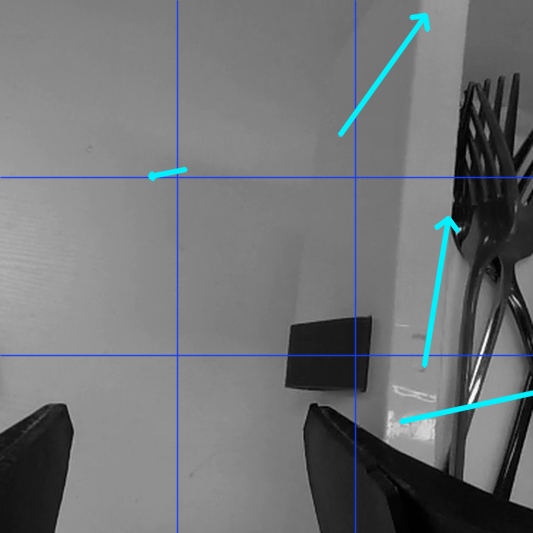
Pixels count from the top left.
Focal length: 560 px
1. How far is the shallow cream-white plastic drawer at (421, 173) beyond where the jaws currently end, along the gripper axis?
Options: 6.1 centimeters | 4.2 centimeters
4.2 centimeters
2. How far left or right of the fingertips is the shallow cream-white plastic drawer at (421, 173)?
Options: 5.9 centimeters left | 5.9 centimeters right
5.9 centimeters right
